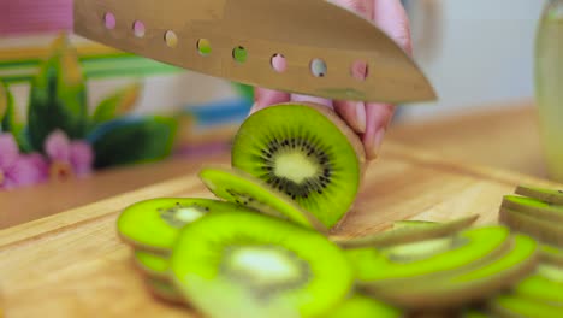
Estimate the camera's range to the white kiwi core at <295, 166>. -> 15.6in
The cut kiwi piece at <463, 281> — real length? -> 1.9in
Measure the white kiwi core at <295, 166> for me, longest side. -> 0.6in
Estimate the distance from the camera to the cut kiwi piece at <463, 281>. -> 12.6in
